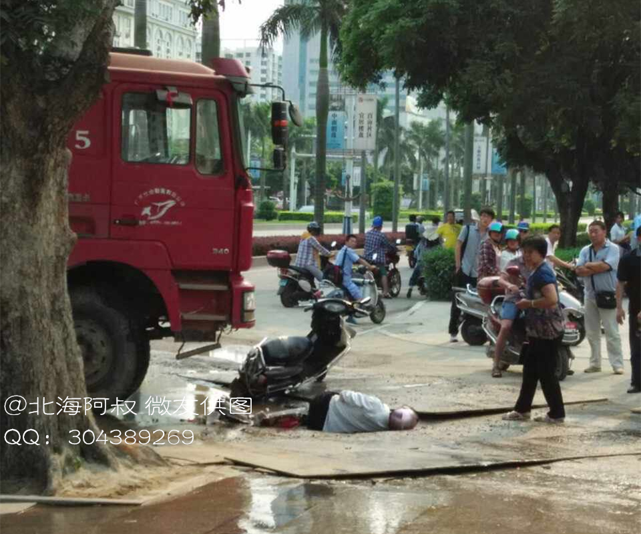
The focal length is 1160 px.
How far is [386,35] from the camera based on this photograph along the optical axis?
84.8 feet

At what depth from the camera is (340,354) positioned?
11477 millimetres

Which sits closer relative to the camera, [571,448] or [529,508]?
[529,508]

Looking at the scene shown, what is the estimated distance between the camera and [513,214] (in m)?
72.3

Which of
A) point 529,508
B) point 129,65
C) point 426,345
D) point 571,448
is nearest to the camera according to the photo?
point 529,508

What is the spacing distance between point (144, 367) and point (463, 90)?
17540 mm

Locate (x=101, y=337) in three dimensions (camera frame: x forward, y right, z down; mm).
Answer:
(10453, -1977, 640)

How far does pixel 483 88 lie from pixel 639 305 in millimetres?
13771

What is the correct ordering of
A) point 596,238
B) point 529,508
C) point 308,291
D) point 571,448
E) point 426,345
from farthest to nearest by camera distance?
point 308,291 → point 426,345 → point 596,238 → point 571,448 → point 529,508

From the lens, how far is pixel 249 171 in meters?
11.3

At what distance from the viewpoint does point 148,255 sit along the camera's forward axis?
10.6 meters

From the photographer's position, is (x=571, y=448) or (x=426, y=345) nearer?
(x=571, y=448)

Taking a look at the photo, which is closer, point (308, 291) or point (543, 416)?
point (543, 416)

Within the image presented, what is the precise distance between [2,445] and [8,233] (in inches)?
51.5

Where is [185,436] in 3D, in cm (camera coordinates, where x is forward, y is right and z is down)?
(918, -107, 134)

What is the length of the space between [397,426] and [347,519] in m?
3.15

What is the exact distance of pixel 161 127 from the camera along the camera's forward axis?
35.1 ft

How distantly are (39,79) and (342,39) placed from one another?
78.3ft

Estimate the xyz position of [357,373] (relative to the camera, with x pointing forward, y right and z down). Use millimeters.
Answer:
(13000, 417, 1194)

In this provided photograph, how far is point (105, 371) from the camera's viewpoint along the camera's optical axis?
34.2ft

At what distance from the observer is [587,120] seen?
25219 millimetres

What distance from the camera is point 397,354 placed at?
1484 centimetres

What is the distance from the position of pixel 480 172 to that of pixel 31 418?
35.2 metres
